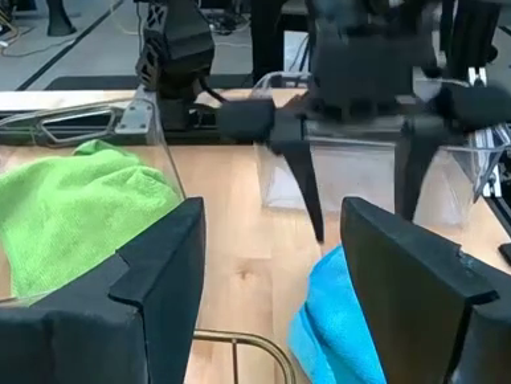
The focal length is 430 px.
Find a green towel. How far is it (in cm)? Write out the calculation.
Pixel: (73, 204)
Edge pixels: (1, 242), (163, 177)
Apparent size = √((163 - 1)² + (242 - 177)²) = 175 px
Physical size ≈ 14.3 cm
Depth = focal length · physical size / apparent size = 430 · 14.3 / 175 = 35.1 cm
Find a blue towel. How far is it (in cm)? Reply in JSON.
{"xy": [331, 344], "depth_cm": 29.9}
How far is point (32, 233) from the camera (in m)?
0.346
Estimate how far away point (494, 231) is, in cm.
42.9
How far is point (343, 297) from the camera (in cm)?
33.1
